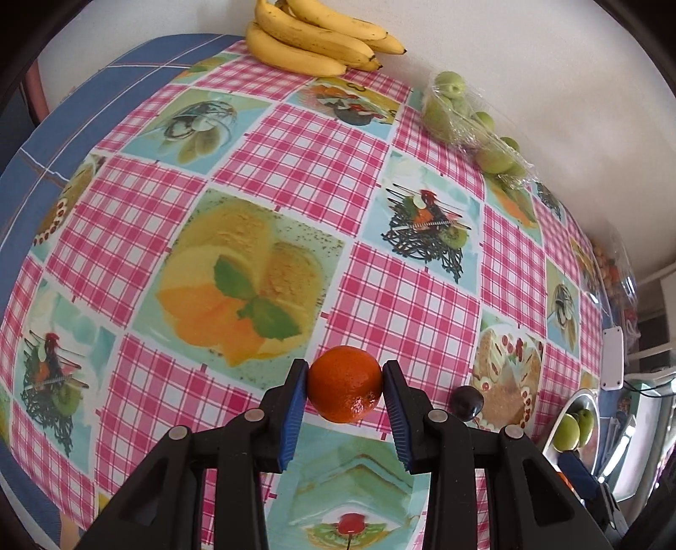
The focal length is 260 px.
When shrinking the frame from the right edge only, which survives the crop longest, the orange at pixel (x=343, y=379) or the dark cherry at pixel (x=465, y=403)?
A: the orange
B: the dark cherry
A: the orange
If a function returns true when its first argument is farther from the camera, does `check(the dark cherry at pixel (x=465, y=403), the orange at pixel (x=343, y=379))` return true?
A: yes
B: no
A: yes
If an ultrasonic sensor beside the lens pinged both, which echo would return last: the dark cherry at pixel (x=465, y=403) or the orange at pixel (x=343, y=379)?
A: the orange
B: the dark cherry
B: the dark cherry
If the two objects switched spots, which would shift left in the camera's view, the orange at pixel (x=343, y=379) or the dark cherry at pixel (x=465, y=403)?
A: the orange
B: the dark cherry
B: the dark cherry
